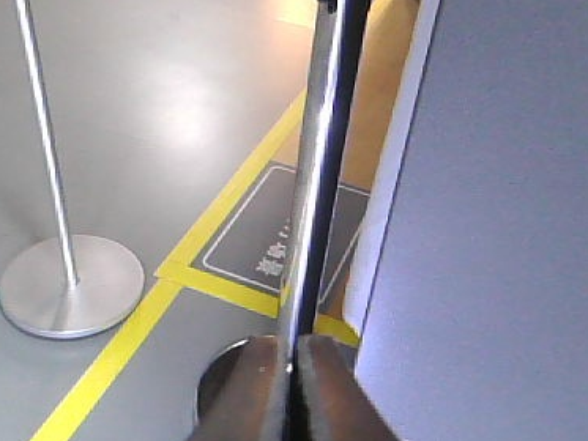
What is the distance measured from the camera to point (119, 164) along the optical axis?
1878 millimetres

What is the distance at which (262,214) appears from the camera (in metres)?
1.763

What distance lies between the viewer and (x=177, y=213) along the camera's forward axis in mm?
1754

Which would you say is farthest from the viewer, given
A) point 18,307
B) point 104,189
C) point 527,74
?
point 104,189

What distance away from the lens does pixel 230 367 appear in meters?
1.365

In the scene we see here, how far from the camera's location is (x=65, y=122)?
6.562ft

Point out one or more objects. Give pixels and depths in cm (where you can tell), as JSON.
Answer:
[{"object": "shiny post", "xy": [319, 131], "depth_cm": 97.0}, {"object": "thin pole", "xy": [38, 95]}]

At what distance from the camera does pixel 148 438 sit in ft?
4.286

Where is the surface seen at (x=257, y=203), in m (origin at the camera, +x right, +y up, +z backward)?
(-0.085, 0.038, -1.791)

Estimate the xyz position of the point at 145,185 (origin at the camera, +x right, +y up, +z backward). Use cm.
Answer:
(-34.9, 8.3, -182.7)

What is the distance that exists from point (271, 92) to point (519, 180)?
5.709 ft

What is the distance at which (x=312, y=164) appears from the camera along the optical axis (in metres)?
1.002

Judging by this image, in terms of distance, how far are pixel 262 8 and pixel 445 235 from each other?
219.7cm

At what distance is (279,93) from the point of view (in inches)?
86.08

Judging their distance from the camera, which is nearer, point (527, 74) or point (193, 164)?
point (527, 74)

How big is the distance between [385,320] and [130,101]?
162.0cm

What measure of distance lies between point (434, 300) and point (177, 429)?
2.783ft

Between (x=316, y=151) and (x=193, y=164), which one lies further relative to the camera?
(x=193, y=164)
